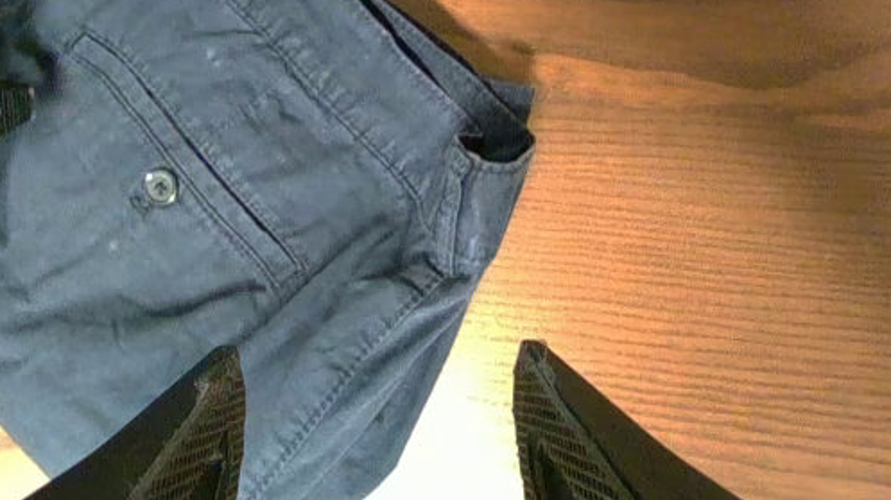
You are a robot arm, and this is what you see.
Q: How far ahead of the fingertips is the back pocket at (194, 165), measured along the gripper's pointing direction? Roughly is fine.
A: 16 centimetres
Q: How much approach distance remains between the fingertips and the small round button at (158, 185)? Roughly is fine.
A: 15 centimetres
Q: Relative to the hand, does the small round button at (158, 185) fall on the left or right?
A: left
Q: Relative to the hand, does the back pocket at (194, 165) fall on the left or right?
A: left
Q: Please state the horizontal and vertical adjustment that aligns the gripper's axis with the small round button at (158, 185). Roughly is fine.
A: 9 centimetres left; 4 centimetres down
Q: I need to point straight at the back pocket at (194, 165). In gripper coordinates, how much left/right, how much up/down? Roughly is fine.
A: 8 centimetres left; 3 centimetres down
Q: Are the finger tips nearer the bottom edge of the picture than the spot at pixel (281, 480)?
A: no
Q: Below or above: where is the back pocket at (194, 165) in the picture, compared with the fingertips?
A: above
